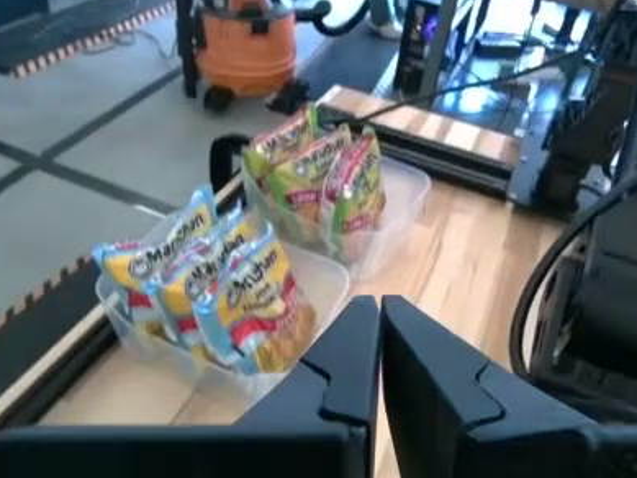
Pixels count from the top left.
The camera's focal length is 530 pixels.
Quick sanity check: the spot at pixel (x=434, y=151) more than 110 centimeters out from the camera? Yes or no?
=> No.
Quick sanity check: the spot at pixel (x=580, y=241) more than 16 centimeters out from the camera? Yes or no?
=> Yes.
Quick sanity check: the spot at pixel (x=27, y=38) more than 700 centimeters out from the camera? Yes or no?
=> No.
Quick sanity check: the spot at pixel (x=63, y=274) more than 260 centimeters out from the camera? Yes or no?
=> No.
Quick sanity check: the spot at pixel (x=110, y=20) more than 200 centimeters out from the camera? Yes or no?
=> Yes.
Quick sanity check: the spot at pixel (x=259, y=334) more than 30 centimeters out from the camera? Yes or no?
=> Yes.
